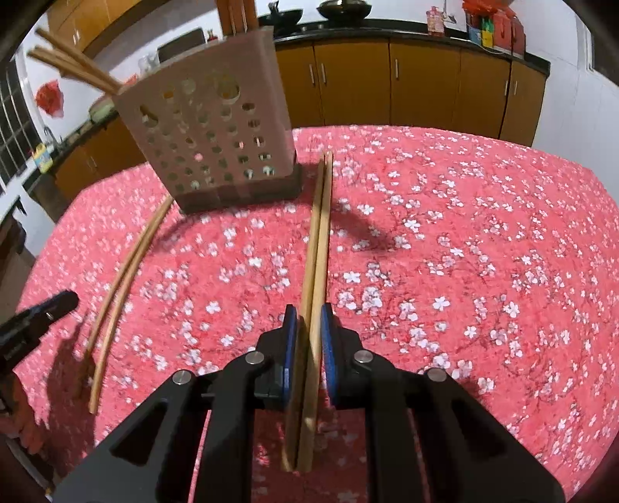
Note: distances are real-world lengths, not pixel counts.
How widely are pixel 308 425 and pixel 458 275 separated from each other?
127mm

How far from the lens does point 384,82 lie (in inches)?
38.02

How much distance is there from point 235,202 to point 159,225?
92mm

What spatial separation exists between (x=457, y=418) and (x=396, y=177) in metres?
0.20

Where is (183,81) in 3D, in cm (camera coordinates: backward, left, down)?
(-11.2, 8.3, -11.2)

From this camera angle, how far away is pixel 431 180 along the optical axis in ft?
0.64

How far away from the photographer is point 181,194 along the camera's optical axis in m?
0.20

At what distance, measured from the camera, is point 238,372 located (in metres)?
0.07

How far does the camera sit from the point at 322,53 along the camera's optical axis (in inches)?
34.04

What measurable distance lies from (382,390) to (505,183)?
25.0 centimetres

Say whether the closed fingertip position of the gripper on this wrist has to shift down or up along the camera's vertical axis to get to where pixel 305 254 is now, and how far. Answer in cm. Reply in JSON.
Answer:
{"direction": "up", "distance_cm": 3.4}

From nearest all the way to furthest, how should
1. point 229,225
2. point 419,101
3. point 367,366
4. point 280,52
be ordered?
point 367,366 < point 229,225 < point 280,52 < point 419,101

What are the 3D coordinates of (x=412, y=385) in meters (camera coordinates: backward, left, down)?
(-0.066, -0.035, 0.045)

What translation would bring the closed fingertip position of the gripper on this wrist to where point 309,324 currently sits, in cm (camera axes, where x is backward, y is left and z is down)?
(-0.3, 0.1, 0.5)

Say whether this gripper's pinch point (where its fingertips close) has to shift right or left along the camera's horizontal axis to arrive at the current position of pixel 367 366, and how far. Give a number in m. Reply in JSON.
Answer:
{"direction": "right", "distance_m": 0.019}

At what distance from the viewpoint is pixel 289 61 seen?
2.970 ft

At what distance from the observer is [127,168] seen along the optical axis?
135.0 centimetres

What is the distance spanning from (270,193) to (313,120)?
46.95 inches

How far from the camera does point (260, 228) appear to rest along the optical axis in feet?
0.61

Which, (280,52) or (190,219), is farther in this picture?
(280,52)

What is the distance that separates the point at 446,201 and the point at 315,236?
0.12 m

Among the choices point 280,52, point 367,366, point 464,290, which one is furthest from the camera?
point 280,52

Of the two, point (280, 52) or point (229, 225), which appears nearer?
point (229, 225)

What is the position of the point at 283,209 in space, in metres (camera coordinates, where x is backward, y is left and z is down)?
(-0.197, 0.021, -0.035)

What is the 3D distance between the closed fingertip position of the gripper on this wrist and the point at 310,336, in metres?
0.01

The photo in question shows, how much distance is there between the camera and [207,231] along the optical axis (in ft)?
0.64

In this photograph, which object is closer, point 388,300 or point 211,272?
point 388,300
